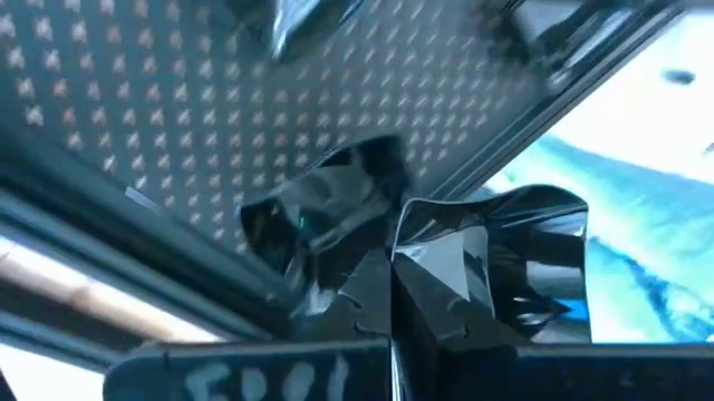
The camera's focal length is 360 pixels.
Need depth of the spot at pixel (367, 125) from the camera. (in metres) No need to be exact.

0.20 metres.

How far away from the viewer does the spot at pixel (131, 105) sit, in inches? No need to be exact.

About 6 inches.

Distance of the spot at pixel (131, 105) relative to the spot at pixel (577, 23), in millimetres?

Looks like 242 millimetres.

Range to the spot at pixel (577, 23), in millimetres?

That's 209 millimetres.

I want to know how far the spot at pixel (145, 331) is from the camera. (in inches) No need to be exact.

The spot at pixel (145, 331) sits about 8 inches away.

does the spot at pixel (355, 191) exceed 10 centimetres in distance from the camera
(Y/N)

Y.

